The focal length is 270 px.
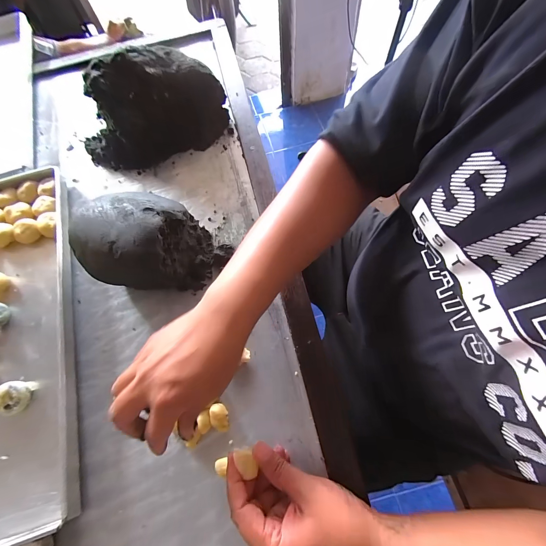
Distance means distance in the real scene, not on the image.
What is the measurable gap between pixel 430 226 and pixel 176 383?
25.9cm

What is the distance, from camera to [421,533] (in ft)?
0.772

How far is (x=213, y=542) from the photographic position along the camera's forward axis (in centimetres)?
28.4

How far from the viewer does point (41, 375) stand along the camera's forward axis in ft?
1.177

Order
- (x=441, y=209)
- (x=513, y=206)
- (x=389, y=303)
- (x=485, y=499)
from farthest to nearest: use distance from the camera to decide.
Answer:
1. (x=485, y=499)
2. (x=389, y=303)
3. (x=441, y=209)
4. (x=513, y=206)

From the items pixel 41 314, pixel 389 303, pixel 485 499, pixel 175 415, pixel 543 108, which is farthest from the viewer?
pixel 485 499

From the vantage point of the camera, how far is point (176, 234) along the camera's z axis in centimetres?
35.7

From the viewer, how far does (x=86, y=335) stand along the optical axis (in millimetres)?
379

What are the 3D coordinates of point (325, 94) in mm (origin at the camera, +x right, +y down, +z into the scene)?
(318, -1083, 1658)

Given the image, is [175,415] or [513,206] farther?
[175,415]

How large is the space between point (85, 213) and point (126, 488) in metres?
0.321

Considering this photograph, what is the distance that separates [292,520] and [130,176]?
1.735ft

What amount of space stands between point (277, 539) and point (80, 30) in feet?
8.859

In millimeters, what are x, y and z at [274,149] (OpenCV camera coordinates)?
(8, -642, 1422)

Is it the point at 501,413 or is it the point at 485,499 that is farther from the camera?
the point at 485,499

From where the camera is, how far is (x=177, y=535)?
0.940 feet

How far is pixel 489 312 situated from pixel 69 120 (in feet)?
2.380

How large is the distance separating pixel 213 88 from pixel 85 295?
1.321ft

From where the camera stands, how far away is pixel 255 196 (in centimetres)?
44.9

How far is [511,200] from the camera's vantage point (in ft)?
0.575

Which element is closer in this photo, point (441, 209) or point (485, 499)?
point (441, 209)

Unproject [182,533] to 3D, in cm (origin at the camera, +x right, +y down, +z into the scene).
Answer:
(-9.5, 27.2, 28.7)

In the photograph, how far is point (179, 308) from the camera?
0.390 m
